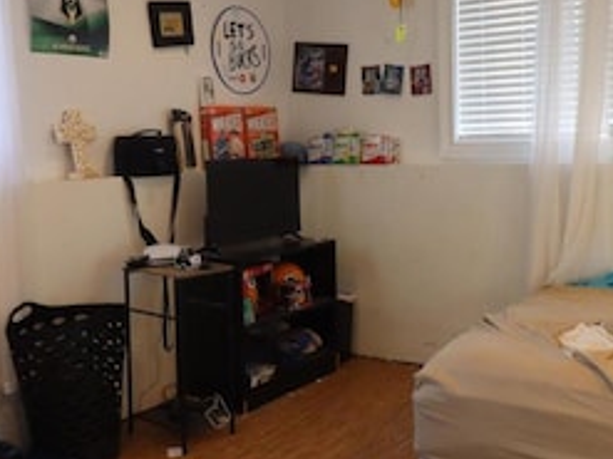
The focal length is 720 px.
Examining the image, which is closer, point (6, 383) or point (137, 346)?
point (6, 383)

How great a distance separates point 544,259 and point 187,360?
5.80 ft

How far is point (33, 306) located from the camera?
293 cm

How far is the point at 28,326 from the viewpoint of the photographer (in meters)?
2.88

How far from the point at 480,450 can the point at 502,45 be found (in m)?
2.22

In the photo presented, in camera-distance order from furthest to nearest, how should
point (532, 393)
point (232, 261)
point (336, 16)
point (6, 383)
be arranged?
point (336, 16) > point (232, 261) > point (6, 383) > point (532, 393)

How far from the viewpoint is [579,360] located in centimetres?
221

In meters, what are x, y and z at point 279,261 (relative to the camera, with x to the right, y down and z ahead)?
(-0.13, 0.16, 3.86)

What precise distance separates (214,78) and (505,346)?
2.25 metres

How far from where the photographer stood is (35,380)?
2836 millimetres

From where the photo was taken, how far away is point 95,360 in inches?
114

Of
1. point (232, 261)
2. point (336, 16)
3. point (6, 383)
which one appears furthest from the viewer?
point (336, 16)

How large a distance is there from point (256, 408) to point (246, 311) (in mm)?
464

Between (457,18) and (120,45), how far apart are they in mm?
1717

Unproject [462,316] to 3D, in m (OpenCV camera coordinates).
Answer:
(0.86, 0.46, 3.84)

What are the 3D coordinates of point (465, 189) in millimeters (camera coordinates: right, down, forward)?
(854, -214, 3751)

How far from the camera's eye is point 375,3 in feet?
13.2

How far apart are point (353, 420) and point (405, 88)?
1807mm

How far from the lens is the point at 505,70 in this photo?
3.65 meters

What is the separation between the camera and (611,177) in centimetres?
332

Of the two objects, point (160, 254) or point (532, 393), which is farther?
point (160, 254)

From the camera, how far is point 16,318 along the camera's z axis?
2.93 metres

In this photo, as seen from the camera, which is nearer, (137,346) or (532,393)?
(532,393)
